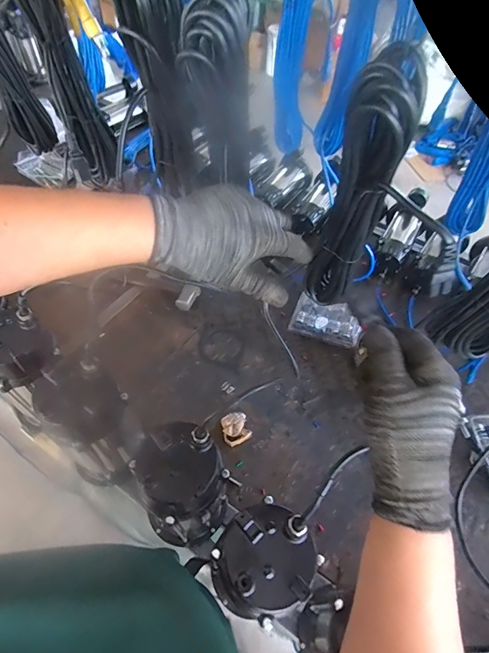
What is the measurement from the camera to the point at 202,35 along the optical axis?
0.364 metres

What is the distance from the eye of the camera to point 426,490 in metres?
0.281

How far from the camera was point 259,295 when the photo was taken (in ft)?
1.263

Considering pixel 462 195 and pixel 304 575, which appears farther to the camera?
pixel 462 195

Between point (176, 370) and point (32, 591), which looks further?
point (176, 370)

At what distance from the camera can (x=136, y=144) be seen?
1328 millimetres

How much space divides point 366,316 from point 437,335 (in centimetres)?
24.1

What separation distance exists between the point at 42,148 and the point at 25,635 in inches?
34.83

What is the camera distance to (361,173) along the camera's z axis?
1.322 feet

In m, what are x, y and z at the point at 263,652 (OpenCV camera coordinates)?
(0.063, 1.067, 1.231)

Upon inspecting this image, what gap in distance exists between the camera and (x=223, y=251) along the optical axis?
0.355 m

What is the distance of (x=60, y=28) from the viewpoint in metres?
0.504

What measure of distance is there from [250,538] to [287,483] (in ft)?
0.995

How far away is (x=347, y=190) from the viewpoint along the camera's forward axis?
1.413 ft

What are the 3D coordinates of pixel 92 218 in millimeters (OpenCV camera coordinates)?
(-126, -89, 310)

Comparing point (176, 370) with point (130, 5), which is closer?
point (130, 5)

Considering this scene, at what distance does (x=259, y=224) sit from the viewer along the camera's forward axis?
1.174ft

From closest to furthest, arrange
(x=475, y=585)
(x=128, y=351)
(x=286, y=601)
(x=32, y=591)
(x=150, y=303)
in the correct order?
(x=32, y=591) < (x=286, y=601) < (x=475, y=585) < (x=128, y=351) < (x=150, y=303)

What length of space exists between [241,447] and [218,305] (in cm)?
37.6

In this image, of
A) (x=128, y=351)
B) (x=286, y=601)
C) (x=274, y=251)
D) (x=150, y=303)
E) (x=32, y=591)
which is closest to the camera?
(x=32, y=591)

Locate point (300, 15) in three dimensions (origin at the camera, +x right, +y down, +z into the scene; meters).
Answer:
(0.097, -0.539, 0.652)

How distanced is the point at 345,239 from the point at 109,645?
0.470 meters

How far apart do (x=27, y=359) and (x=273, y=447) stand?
492 millimetres
